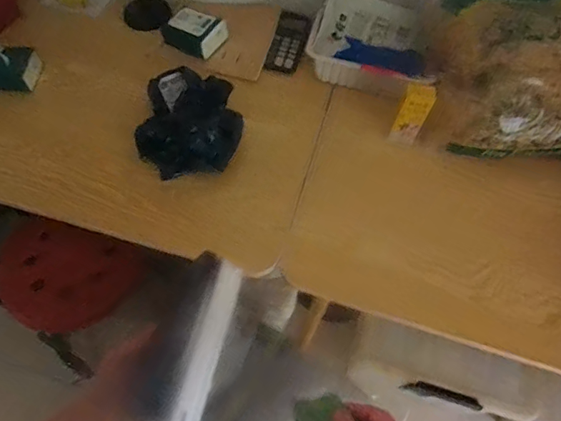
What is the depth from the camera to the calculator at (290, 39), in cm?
92.9
